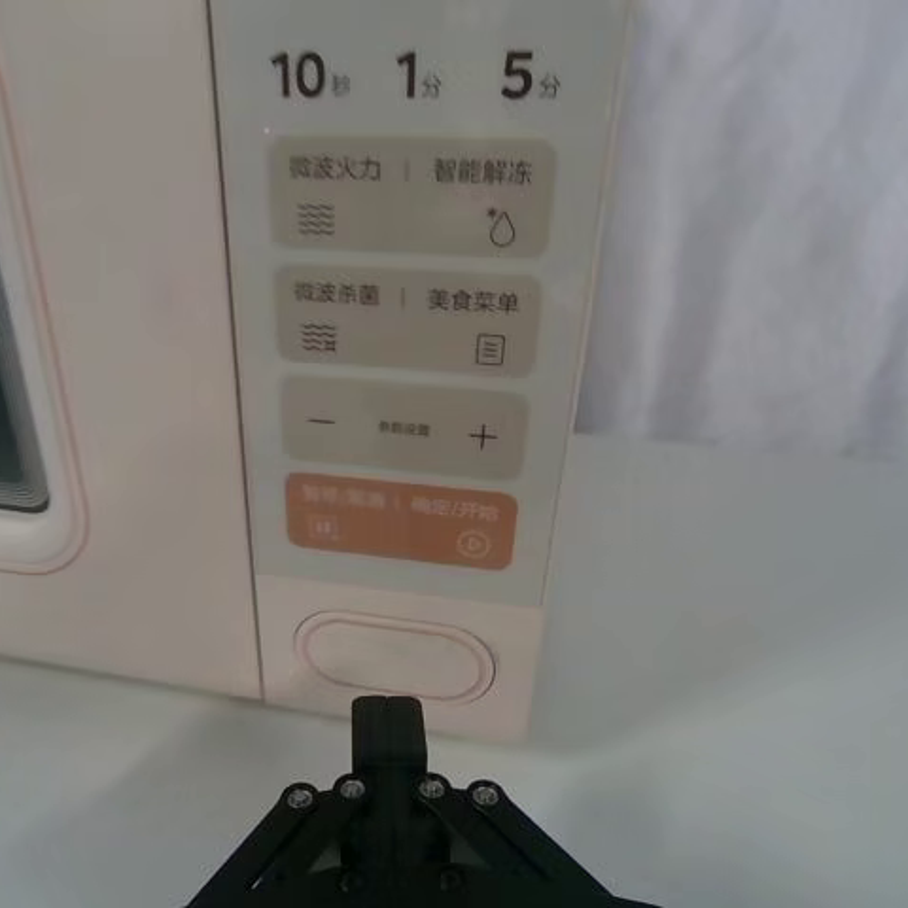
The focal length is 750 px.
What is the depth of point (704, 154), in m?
0.411
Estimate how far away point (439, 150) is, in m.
0.147
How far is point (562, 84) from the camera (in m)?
0.137
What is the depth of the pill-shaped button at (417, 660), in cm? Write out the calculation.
Real span: about 5.6 cm
Edge pixels: (299, 643), (492, 671)
Apparent span = sqrt((492 - 299)^2 + (671 - 643)^2) = 195 px
Distance = focal length * real span / apparent span = 750 * 5.6 / 195 = 21.5 cm
